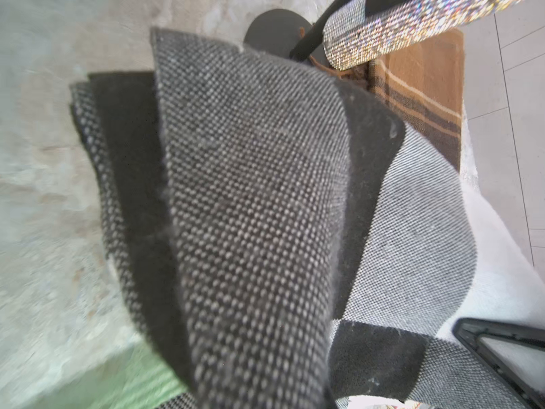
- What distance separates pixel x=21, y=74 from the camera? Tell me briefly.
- That's 7.5 inches.
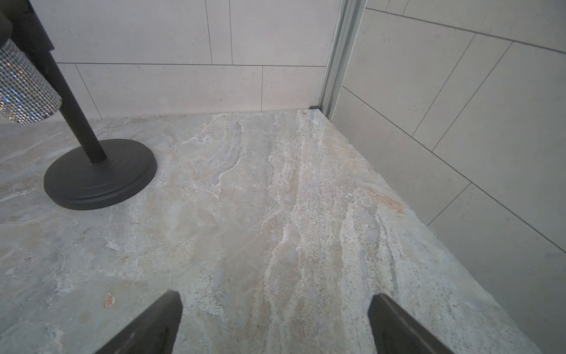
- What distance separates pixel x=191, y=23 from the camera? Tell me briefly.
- That's 12.7 inches.
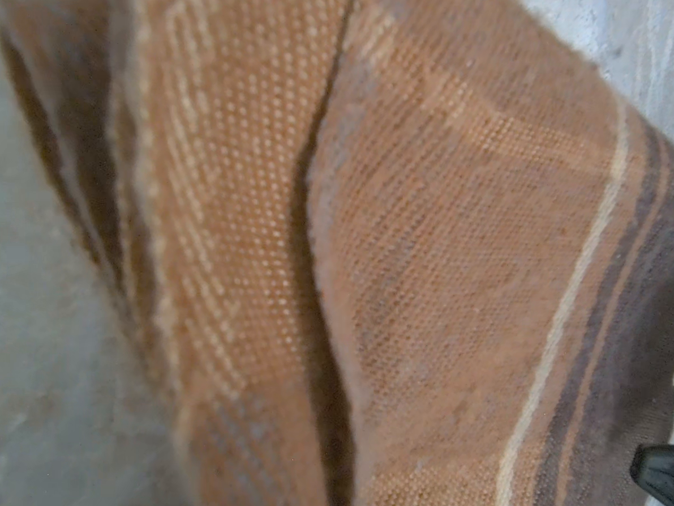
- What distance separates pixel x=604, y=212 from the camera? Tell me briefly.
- That's 6.2 inches.
